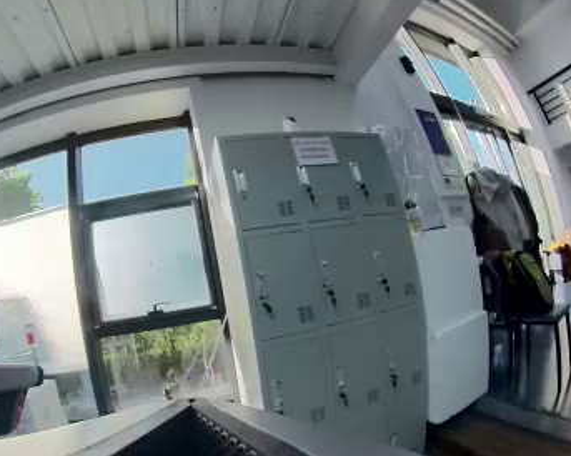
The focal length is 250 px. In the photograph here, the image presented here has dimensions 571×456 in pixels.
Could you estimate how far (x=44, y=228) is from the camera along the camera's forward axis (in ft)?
4.150

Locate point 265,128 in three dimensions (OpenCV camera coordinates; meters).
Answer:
(-0.115, -0.684, 1.748)

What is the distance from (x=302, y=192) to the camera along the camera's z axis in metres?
1.169

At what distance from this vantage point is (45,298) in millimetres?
1154

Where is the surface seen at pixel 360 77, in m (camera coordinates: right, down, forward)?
(0.688, -1.278, 2.139)

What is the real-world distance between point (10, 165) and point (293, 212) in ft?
7.277

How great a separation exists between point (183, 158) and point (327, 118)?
3.692 feet

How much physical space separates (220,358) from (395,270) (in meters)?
1.195

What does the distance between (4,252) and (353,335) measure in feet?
7.752

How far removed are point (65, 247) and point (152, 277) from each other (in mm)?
685

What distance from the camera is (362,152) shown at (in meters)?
1.368

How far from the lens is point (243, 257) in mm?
994

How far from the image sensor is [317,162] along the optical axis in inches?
48.95

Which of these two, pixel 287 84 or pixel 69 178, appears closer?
pixel 69 178

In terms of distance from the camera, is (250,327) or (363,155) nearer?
(250,327)

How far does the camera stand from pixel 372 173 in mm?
1353

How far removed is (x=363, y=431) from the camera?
39.51 inches

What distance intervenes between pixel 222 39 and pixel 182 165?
1.004 m

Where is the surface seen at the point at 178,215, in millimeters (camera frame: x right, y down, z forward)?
(-717, -102, 1629)

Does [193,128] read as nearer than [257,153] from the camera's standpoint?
No

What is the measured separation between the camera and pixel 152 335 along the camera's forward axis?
139.1cm
